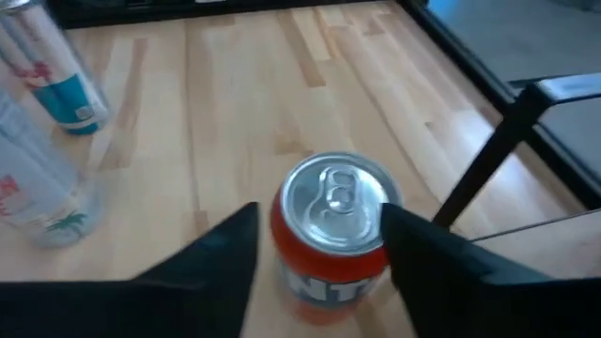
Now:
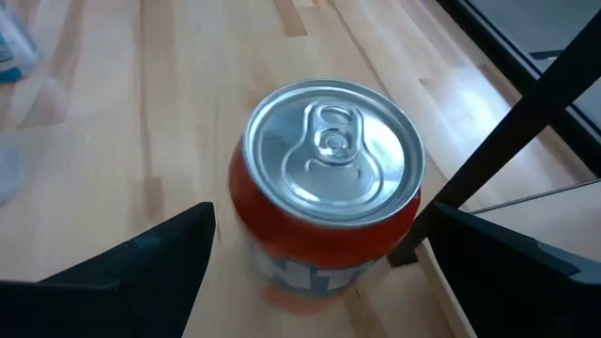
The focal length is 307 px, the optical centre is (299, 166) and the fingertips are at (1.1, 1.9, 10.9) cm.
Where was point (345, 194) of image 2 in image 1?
[348, 233]
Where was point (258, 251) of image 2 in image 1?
[289, 271]
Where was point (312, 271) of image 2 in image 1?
[327, 286]
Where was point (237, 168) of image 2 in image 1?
[275, 215]
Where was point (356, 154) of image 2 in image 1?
[355, 206]
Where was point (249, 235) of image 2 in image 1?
[283, 260]
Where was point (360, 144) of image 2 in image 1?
[358, 198]
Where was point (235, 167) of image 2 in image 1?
[274, 214]
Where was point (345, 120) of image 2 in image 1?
[349, 181]
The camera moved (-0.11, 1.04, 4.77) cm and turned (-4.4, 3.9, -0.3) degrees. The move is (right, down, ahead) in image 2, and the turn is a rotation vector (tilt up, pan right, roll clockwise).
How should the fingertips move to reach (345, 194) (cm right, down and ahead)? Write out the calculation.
In image 1: (348, 233)
Lens distortion: small
Corrected for the turn = (348, 233) rotated by (4.4, -3.9, 0.3) degrees = (326, 208)
Shift in x = 326 − 345 = -19 px
Pixels from centre = 326 − 299 = 27 px
Depth = (focal length × move right − pixels from centre × move ahead) / shift = (307 × (-0.11) − 27 × 4.77) / (-19) = (-33.77 − 128.79) / (-19) = -162.56 / (-19) = 8.6 cm
Right of the camera = (x − centre x) × depth / focal length = (345 − 299) × 8.6 / 307 = 1.3 cm
Down from the camera = (y − centre y) × depth / focal length = (194 − 166) × 8.6 / 307 = 0.8 cm
From the fingertips = (right, down, depth) − fingertips = (1.3, 0.8, 8.6) − (1.1, 1.9, 10.9) = (0.2, -1.1, -2.3) cm
Between the fingers? no
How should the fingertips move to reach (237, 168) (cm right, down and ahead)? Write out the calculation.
In image 1: (275, 215)
Lens distortion: small
Corrected for the turn = (275, 215) rotated by (4.4, -3.9, 0.3) degrees = (254, 191)
Shift in y = 191 − 168 = 23 px
Pixels from centre = 191 − 166 = 25 px
Depth = (focal length × move down − pixels from centre × move ahead) / shift = (307 × 1.04 − 25 × 4.77) / 23 = (319.28 − 119.25) / 23 = 200.03 / 23 = 8.7 cm
Right of the camera = (x − centre x) × depth / focal length = (237 − 299) × 8.7 / 307 = -1.8 cm
Down from the camera = (y − centre y) × depth / focal length = (168 − 166) × 8.7 / 307 = 0.1 cm
From the fingertips = (right, down, depth) − fingertips = (-1.8, 0.1, 8.7) − (1.1, 1.9, 10.9) = (-2.9, -1.8, -2.2) cm
Between the fingers? no
